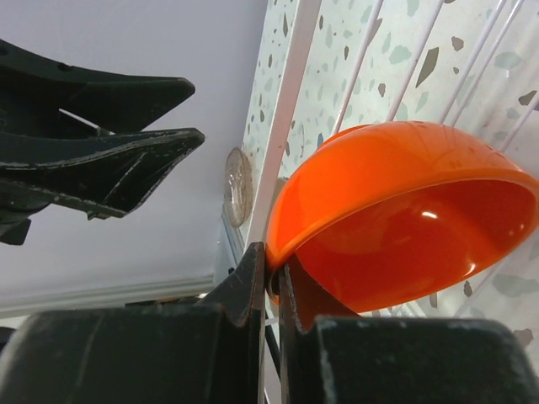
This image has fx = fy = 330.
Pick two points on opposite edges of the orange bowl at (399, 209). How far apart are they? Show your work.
Actual span ≈ 8.5 cm
Edges: (266, 248), (522, 171)
Span in pixels = √((522 - 266)² + (248 - 171)²) = 267 px
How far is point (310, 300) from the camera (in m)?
0.08
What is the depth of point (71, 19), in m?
0.45
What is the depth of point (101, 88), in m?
0.22
